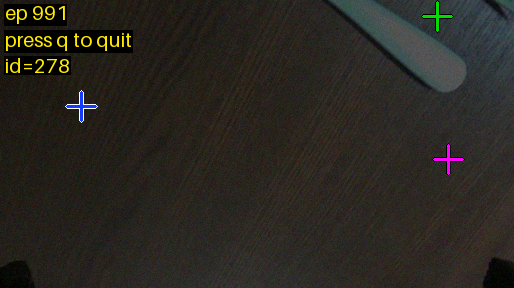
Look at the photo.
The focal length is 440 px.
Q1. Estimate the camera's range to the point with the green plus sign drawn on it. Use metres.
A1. approx. 0.238 m

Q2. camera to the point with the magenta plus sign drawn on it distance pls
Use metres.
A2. approx. 0.278 m

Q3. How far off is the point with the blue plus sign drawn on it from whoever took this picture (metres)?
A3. approx. 0.243 m

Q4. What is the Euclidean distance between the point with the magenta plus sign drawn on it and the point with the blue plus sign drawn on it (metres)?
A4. approx. 0.223 m

